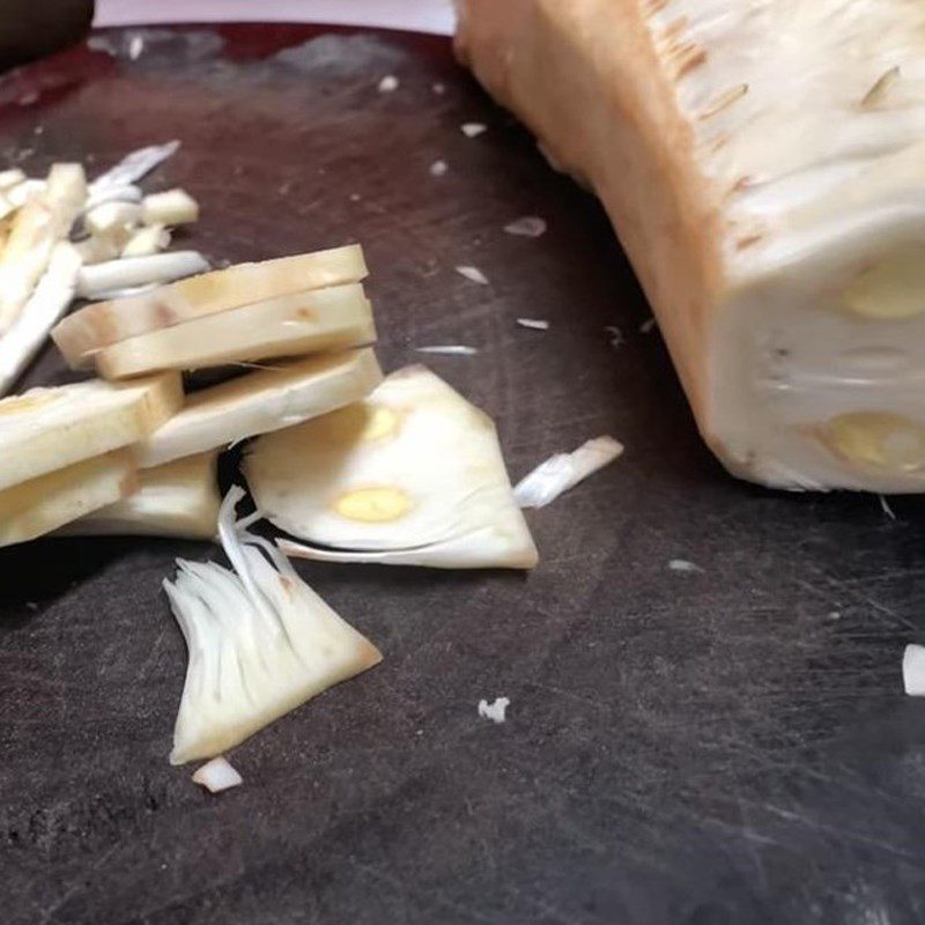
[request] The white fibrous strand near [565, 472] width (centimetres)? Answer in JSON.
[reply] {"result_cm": 0.9}
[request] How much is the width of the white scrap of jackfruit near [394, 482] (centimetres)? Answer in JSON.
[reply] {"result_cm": 6.3}
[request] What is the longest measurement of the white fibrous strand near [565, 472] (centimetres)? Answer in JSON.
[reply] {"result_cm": 2.8}
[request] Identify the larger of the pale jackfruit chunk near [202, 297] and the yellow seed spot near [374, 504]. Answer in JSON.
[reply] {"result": "pale jackfruit chunk"}
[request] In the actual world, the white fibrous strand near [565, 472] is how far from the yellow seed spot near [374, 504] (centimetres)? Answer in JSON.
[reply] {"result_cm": 5.0}
